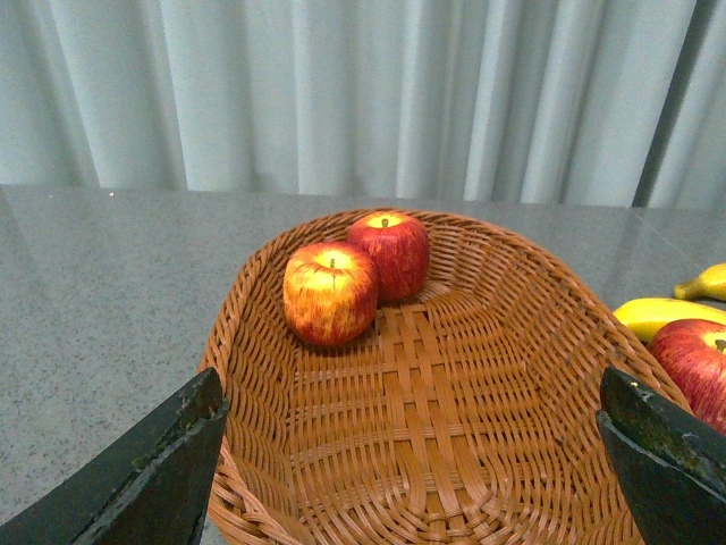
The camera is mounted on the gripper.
In the camera image, which way should you move to go from the banana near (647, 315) toward the apple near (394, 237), right or left?
left
To swap the apple and the banana, which way should someone at the camera slide the apple, right or left?
right
